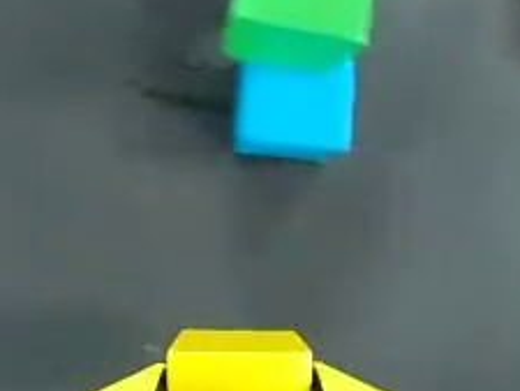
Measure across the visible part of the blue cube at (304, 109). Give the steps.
Real size ≈ 3.2 cm
Endpoints: (236, 109), (352, 109)
Size in the image = 352 − 236 = 116 px
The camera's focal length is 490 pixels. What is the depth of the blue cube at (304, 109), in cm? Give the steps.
Depth = focal length × real size ÷ size in the image = 490 × 3.2 ÷ 116 = 13.5 cm
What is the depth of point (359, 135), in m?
0.162
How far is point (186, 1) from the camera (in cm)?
16.0
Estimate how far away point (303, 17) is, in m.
0.101
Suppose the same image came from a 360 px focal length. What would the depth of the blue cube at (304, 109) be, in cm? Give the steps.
Depth = focal length × real size ÷ size in the image = 360 × 3.2 ÷ 116 = 9.9 cm
